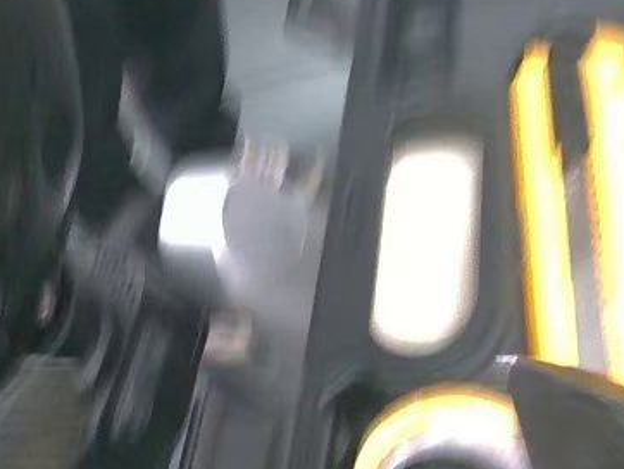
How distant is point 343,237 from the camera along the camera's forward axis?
19.0cm

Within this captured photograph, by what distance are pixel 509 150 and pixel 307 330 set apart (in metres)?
0.08

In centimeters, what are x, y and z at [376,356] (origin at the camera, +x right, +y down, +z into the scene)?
(1.6, 3.2, 17.7)

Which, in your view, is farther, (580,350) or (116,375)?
(116,375)

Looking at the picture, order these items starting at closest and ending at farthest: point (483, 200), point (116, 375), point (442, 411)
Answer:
point (442, 411) < point (483, 200) < point (116, 375)

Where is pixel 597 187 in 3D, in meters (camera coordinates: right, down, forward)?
(0.076, -0.012, 0.192)

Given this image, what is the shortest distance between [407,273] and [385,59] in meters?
0.07

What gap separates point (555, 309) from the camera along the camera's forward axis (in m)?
0.17

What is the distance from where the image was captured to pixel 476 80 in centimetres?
22.7

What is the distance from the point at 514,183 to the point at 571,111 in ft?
0.09

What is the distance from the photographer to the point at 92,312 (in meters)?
0.27

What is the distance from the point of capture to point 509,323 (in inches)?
6.92

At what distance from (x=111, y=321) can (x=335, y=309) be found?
13.6 centimetres

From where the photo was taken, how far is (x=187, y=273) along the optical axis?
36.5cm

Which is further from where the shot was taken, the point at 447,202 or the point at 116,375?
the point at 116,375

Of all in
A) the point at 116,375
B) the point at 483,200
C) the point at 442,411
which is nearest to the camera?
the point at 442,411

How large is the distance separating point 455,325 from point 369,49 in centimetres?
9.8

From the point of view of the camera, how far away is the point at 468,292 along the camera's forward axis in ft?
0.63

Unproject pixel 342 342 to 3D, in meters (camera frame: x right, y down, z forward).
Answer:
(0.007, 0.028, 0.176)

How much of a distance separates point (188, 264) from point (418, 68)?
0.18 meters

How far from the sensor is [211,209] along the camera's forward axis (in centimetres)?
36.4

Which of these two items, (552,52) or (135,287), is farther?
(135,287)

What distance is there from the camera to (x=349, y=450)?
0.535 ft
